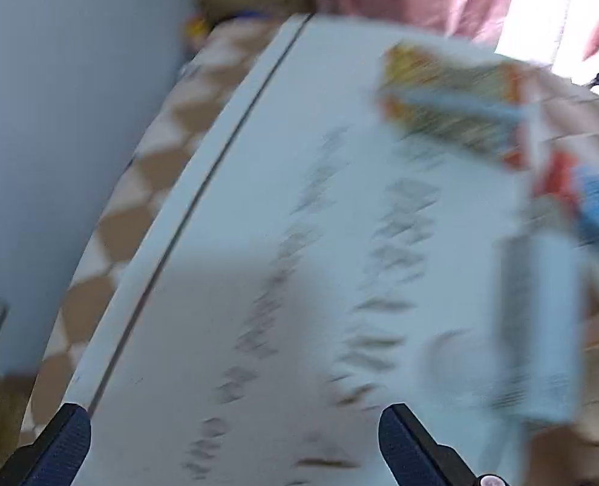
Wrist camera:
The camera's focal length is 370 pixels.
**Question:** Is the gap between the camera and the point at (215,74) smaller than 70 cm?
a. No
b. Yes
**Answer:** b

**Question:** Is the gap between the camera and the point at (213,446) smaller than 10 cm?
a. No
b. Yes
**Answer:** a

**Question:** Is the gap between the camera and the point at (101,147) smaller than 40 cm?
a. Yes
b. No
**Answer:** b

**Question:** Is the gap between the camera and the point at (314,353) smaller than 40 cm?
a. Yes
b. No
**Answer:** a

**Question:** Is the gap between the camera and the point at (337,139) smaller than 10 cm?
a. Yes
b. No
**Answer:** b

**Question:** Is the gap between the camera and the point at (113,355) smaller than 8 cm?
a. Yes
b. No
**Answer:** b

